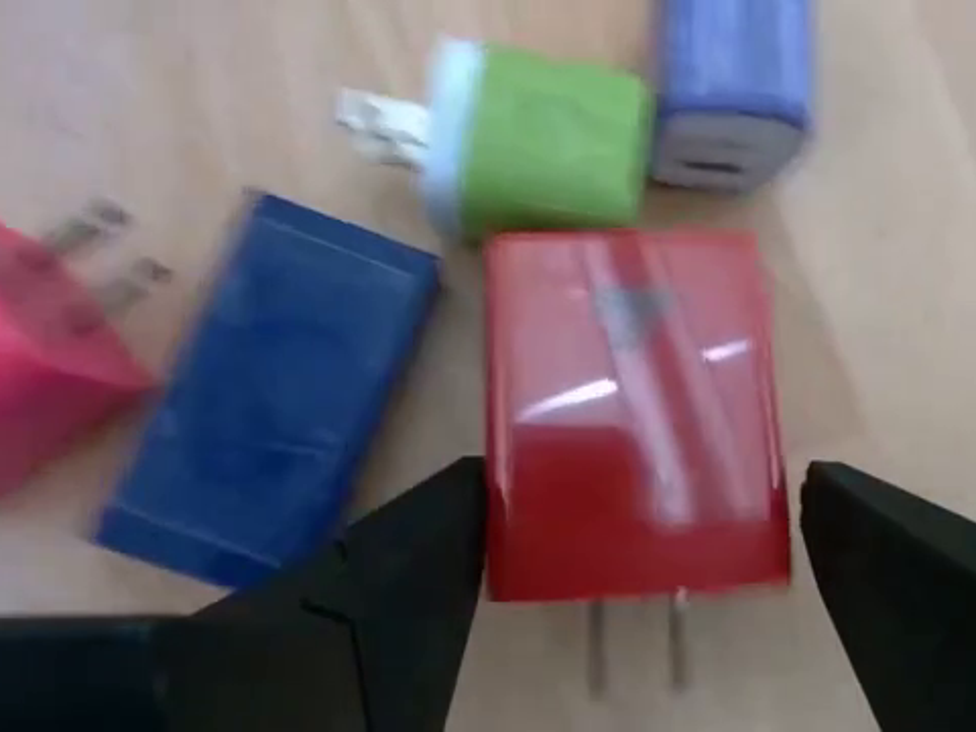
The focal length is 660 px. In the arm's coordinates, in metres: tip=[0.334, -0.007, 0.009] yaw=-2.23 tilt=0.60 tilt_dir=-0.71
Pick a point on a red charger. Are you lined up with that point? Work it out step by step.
Red charger: pixel (635, 407)
Spot straight below the gripper: (643, 481)
Error right in the picture: about -0.003 m
Error up in the picture: about 0.009 m
Picture right, in the arm's axes = (cos(yaw), sin(yaw)) = (cos(-2.23), sin(-2.23)) = (-0.612, -0.790)
Picture up, in the arm's axes = (-sin(yaw), cos(yaw)) = (0.790, -0.612)
Move = error right * picture right + error up * picture up = -0.003 * (-0.612, -0.790) + 0.009 * (0.790, -0.612) = (0.009, -0.003) m
Goal = tip + move = (0.334, -0.007) + (0.009, -0.003) = (0.343, -0.010) m
Distance to move = sqrt(0.009^2 + (-0.003)^2) = 0.009 m
Lined up (within 0.02 m)? 0.009 < 0.02, so yes
